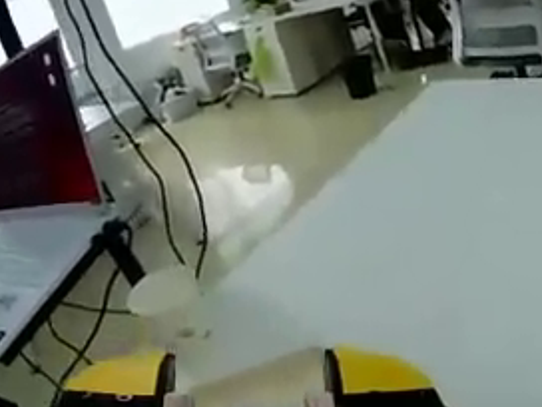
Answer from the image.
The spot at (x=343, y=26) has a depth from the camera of 3994 mm.
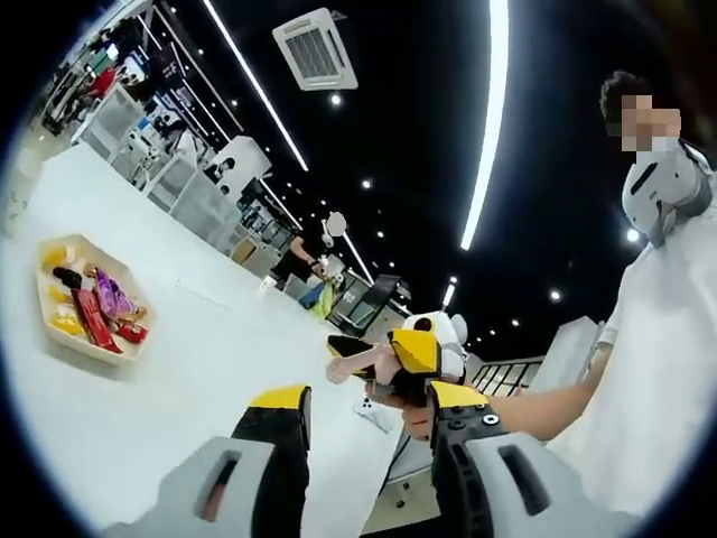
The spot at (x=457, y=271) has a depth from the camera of 4182 mm.
